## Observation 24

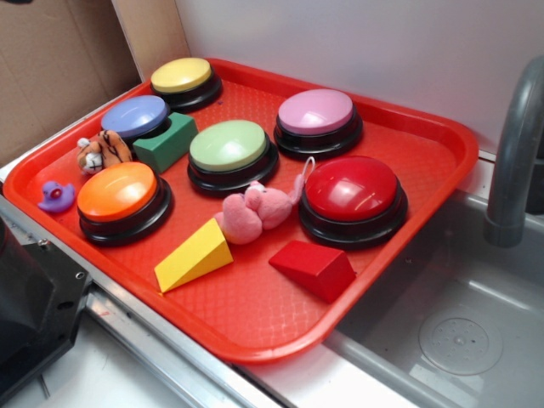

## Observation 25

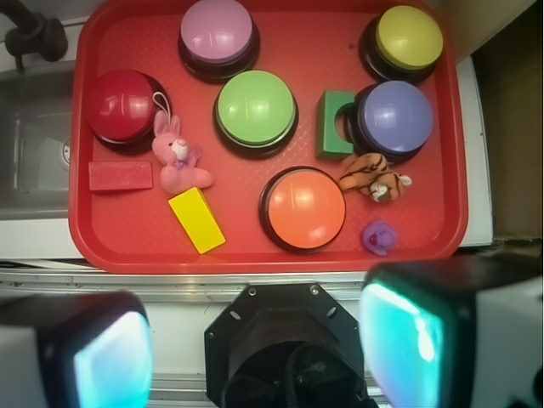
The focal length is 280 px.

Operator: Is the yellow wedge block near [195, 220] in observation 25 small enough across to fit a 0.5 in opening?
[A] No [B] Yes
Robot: A
